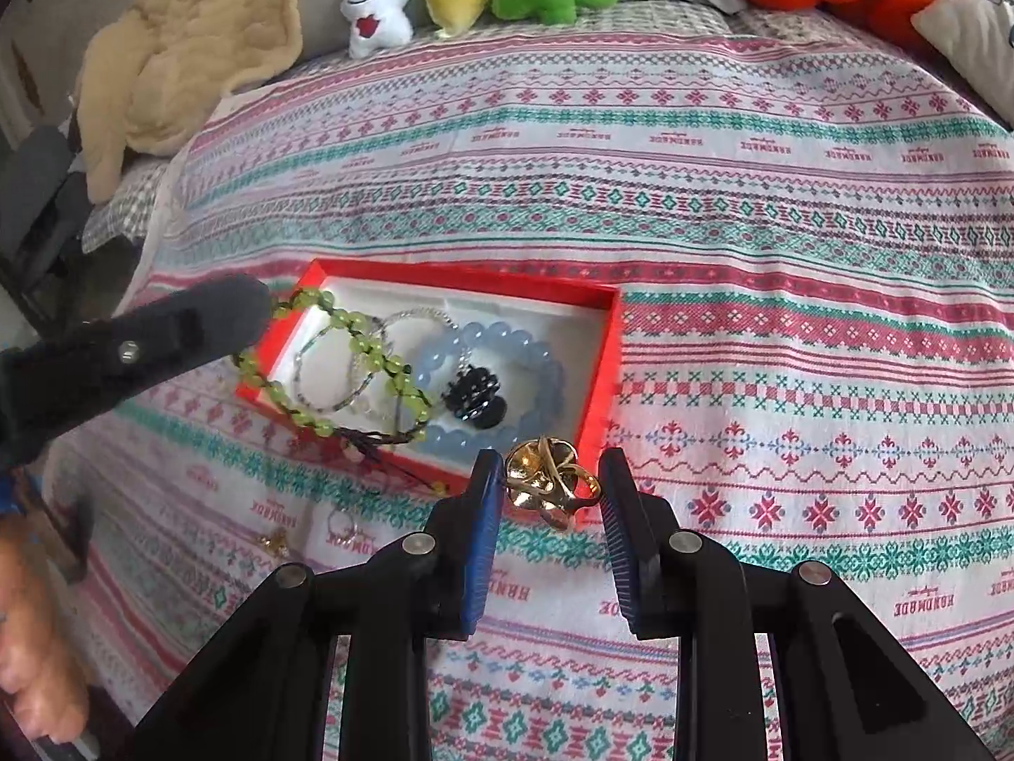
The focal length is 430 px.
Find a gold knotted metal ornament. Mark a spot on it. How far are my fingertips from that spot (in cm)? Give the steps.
Where the fingertips would meet: pixel (555, 471), depth ≈ 12.9 cm
Gold knotted metal ornament: pixel (544, 480), depth ≈ 11.6 cm
Forward = object depth - fingertip depth = 11.6 - 12.9 = -1.3 cm
Right of the fingertips ≈ -0.3 cm
Down from the fingertips ≈ -0.1 cm
Straight-line distance = √(forward² + right² + down²) = √((-1.3)² + (-0.3)² + (-0.1)²) = 1.3 cm
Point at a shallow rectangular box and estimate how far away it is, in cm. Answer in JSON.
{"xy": [607, 350], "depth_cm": 17.2}
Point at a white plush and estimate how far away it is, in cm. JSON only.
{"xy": [376, 2], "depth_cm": 43.6}
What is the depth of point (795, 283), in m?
0.218
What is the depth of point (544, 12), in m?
0.448
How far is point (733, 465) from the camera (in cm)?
17.8
